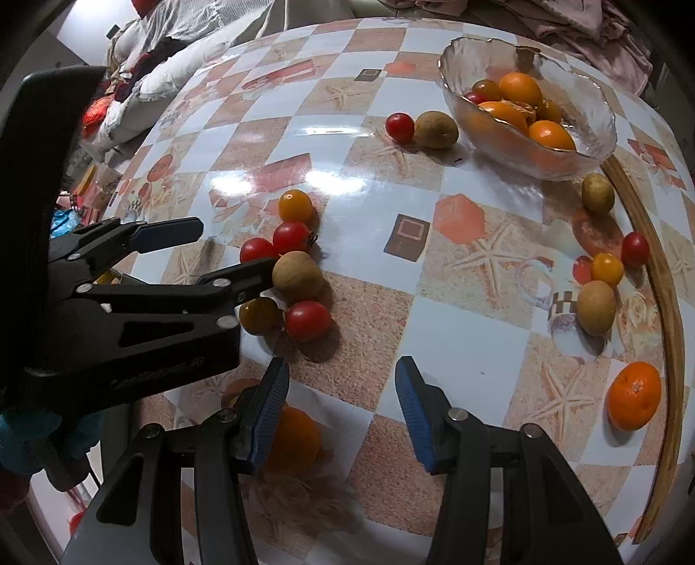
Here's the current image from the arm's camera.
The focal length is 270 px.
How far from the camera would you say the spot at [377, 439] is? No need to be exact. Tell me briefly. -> Its depth is about 12 centimetres.
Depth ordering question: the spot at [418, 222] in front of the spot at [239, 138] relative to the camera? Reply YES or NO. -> YES.
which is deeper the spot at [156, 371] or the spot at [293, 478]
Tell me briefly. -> The spot at [293, 478], I'd say.
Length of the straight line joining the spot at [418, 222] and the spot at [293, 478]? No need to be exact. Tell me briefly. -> Roughly 16 centimetres in a straight line.
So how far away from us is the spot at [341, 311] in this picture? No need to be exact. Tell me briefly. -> Depth: 14 centimetres.
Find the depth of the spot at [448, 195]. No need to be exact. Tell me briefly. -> 14 centimetres from the camera.
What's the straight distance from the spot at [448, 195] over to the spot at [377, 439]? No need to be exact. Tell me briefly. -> About 14 centimetres.
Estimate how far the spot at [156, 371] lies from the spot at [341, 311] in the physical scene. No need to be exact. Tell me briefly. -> Close to 10 centimetres.
